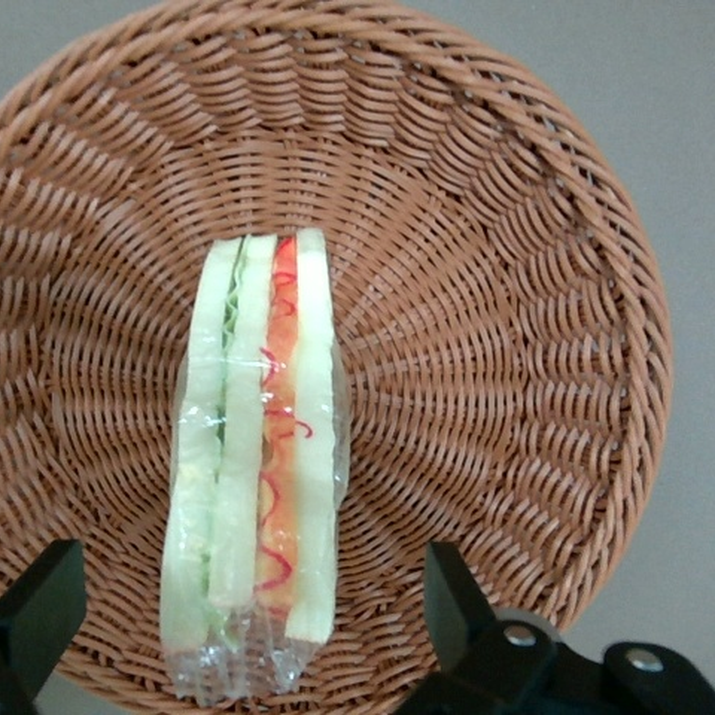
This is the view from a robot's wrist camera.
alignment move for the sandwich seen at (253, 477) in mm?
Shift it 2 millimetres to the left and 18 millimetres up.
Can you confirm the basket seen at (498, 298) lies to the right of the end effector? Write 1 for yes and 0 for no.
1
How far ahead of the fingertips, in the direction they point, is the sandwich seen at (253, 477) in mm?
Looks like 10 millimetres.
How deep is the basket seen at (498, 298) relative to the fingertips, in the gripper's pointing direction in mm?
Around 97 millimetres forward.
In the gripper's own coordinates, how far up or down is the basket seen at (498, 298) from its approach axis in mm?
The basket seen at (498, 298) is 66 millimetres up.
